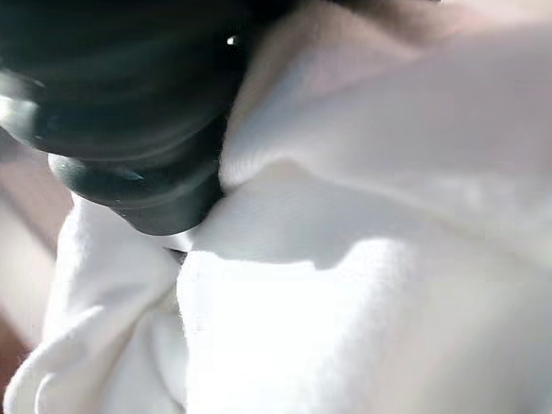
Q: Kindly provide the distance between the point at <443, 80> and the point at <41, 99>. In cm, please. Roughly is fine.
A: 8
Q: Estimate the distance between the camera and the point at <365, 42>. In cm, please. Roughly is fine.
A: 6
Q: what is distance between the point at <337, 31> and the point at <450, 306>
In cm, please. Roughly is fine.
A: 7
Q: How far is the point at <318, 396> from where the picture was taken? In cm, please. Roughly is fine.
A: 6
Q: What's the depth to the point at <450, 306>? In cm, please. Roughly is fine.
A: 7
